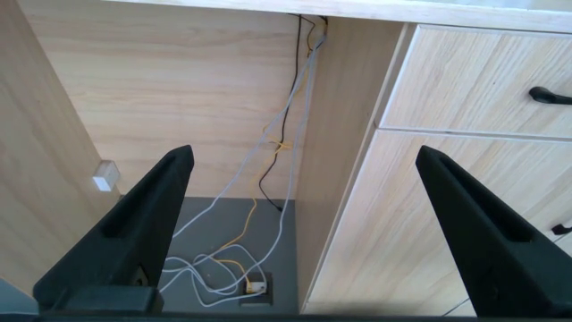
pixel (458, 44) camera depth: 29.6 centimeters
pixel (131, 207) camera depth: 9.1 centimeters
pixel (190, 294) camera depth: 101.6 centimeters
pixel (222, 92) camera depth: 88.6 centimeters
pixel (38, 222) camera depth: 82.0 centimeters
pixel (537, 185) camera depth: 48.5 centimeters
